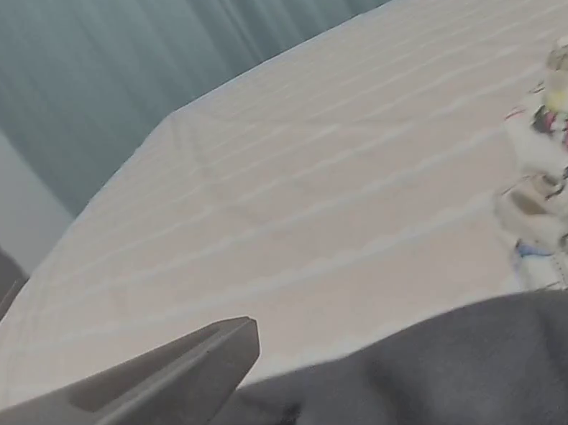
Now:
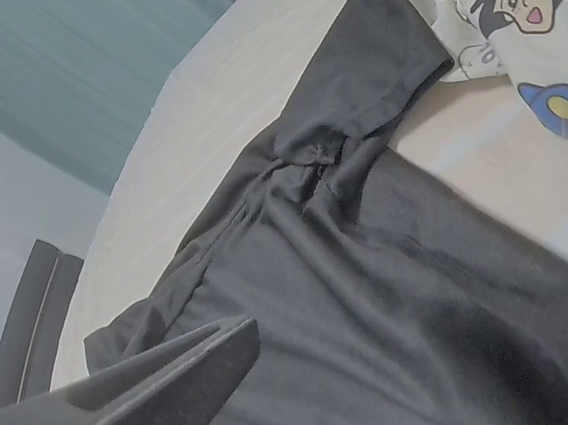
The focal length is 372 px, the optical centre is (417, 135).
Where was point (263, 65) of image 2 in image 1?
[281, 195]
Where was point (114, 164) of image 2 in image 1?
[82, 177]
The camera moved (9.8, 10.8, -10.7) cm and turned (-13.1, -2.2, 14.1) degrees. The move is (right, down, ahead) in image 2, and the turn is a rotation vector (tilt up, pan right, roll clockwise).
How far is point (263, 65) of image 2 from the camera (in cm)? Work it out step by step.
In image 1: (281, 195)
Lens distortion: too large to triangulate
Estimated depth ≈ 51.0 cm
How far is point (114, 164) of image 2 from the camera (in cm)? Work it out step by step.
In image 1: (82, 177)
Lens distortion: too large to triangulate
Estimated depth ≈ 184.6 cm
